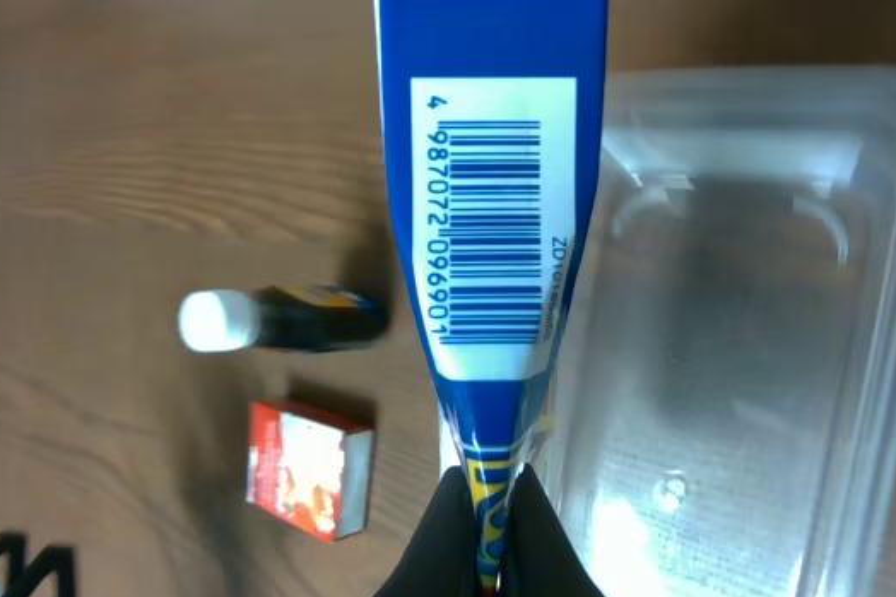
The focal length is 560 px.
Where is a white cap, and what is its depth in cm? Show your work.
Pixel: (218, 313)
Endpoints: (178, 320), (259, 320)
Apparent size = 259 - 178 = 81 px
Physical size ~ 3.9 cm
Distance = focal length * physical size / apparent size = 560 * 3.9 / 81 = 27.0 cm
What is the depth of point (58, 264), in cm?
58.3
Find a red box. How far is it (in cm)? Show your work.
Pixel: (310, 459)
Endpoints: (303, 529), (313, 408)
Apparent size = sqrt((313 - 303)**2 + (529 - 408)**2) = 121 px
Physical size ~ 7.6 cm
Distance = focal length * physical size / apparent size = 560 * 7.6 / 121 = 35.2 cm
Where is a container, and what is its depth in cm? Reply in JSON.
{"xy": [730, 399], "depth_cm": 24.9}
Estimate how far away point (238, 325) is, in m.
0.268
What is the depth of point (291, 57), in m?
0.397
